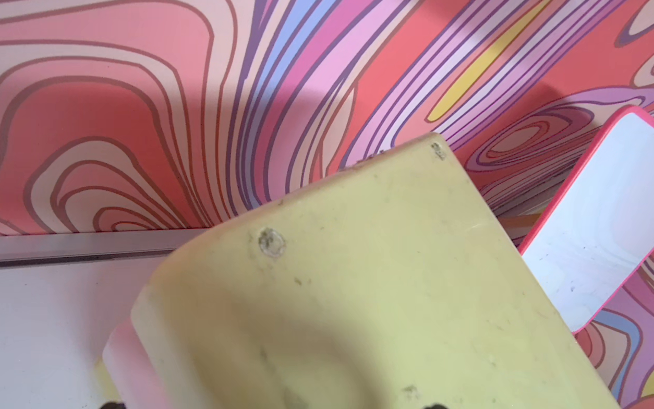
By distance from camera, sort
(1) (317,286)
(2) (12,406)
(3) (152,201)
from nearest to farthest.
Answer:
(1) (317,286)
(2) (12,406)
(3) (152,201)

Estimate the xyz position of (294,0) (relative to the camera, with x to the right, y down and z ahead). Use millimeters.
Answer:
(-20, -110, 210)

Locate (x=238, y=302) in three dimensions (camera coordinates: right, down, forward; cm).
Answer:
(-2.5, 2.6, 9.3)

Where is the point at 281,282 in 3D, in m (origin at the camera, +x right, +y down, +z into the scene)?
(-0.014, 0.022, 0.103)

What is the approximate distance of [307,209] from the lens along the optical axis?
12.0cm

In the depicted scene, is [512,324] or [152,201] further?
[152,201]

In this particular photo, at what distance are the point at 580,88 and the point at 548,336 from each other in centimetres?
36.8

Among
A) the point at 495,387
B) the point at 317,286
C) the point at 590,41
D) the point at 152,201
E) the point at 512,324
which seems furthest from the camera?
the point at 590,41

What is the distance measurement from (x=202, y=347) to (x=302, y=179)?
0.298m

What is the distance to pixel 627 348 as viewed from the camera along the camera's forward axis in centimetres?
63.6

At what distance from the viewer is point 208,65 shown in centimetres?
21.8

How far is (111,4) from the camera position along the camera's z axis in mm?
167

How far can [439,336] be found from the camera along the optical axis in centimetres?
13.5

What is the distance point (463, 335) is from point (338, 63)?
195mm

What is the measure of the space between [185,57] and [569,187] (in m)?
0.352

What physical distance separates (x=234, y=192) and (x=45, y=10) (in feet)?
0.679

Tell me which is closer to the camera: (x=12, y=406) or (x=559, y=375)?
(x=559, y=375)

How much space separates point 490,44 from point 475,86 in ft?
0.160

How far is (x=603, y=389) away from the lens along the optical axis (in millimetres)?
191

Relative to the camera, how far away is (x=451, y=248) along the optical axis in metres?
0.164

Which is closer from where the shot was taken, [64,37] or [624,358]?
[64,37]

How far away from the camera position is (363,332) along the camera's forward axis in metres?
0.113

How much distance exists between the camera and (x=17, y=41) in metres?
0.160
